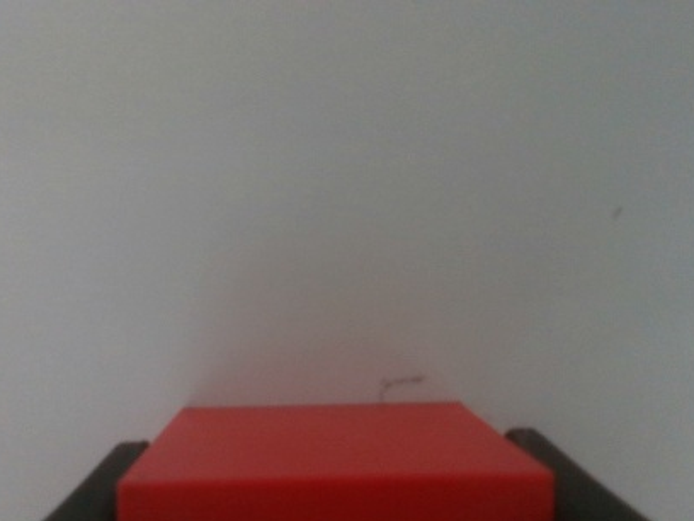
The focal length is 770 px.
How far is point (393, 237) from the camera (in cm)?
15.1
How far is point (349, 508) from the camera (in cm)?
9.6
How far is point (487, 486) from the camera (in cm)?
9.6
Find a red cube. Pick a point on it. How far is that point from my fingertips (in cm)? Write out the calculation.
Where the fingertips would meet: at (333, 507), depth ~ 11.9 cm
Red cube: at (363, 508), depth ~ 9.6 cm
Ahead = object depth - fingertip depth = 9.6 - 11.9 = -2.3 cm
Right of the fingertips ~ 0.3 cm
Down from the fingertips ~ -0.6 cm
Total distance = sqrt(ahead**2 + right**2 + down**2) = sqrt((-2.3)**2 + 0.3**2 + (-0.6)**2) = 2.4 cm
